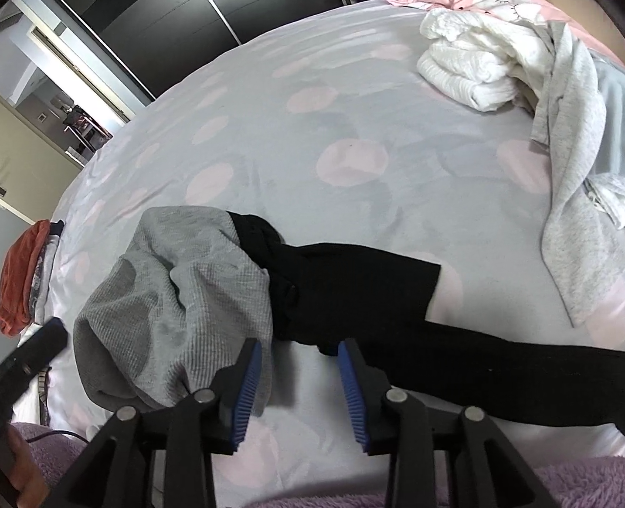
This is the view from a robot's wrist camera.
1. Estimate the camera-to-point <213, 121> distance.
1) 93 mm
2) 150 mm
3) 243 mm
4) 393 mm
4
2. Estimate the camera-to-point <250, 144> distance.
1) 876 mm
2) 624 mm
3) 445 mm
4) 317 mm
4
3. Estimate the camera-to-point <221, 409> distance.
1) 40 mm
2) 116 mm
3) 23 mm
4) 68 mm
4
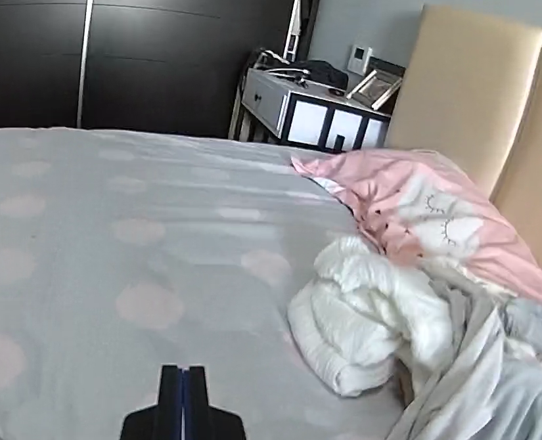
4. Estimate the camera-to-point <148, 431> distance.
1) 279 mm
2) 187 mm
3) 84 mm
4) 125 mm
3
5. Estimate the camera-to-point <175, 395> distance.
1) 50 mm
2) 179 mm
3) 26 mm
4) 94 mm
4
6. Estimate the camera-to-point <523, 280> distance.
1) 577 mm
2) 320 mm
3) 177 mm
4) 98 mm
1
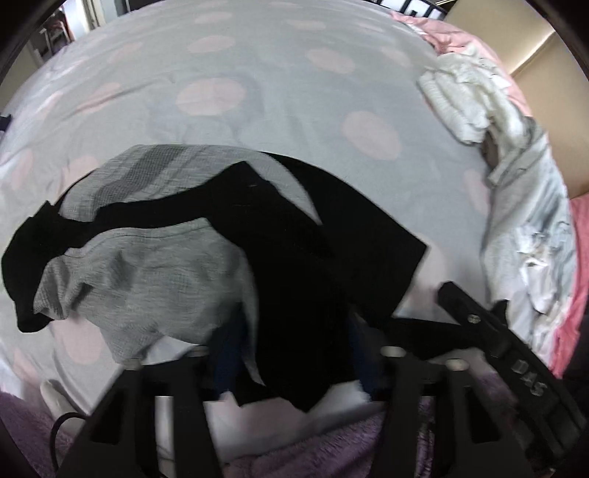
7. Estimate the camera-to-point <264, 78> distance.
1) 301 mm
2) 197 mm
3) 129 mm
2
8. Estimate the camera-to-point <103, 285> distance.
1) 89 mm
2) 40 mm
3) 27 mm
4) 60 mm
1
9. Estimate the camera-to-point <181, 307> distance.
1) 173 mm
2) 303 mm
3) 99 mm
3
